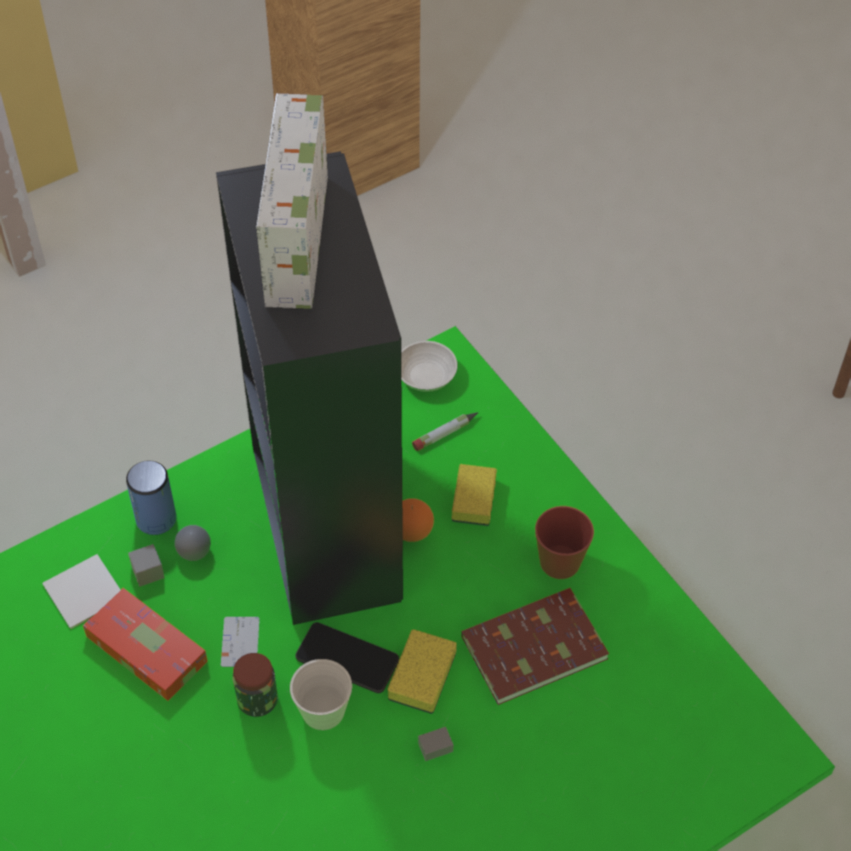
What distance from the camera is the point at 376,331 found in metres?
2.049

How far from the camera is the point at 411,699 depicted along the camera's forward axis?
95.55 inches

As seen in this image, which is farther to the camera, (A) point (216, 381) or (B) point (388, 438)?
(A) point (216, 381)

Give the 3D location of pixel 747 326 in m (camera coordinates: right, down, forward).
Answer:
(0.735, -0.226, 3.725)

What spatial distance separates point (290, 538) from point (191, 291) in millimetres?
1554

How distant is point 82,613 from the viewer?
2534mm

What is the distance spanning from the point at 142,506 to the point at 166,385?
1.080m

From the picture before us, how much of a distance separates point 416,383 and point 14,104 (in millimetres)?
1472

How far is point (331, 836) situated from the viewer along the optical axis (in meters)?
2.327

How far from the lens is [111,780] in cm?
237.5

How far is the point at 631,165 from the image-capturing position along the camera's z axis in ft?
13.226

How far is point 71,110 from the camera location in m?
4.135

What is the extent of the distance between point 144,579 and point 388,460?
21.16 inches

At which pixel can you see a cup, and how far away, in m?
[321, 693], 2.458 m

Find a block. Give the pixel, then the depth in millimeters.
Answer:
(435, 744), 2386 millimeters

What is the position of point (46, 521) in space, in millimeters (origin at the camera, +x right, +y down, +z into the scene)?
(-789, 199, 3395)

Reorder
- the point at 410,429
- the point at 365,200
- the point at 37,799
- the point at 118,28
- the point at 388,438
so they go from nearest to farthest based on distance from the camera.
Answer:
the point at 388,438, the point at 37,799, the point at 410,429, the point at 365,200, the point at 118,28

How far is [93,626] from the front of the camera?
2.487 m

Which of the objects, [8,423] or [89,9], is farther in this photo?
[89,9]
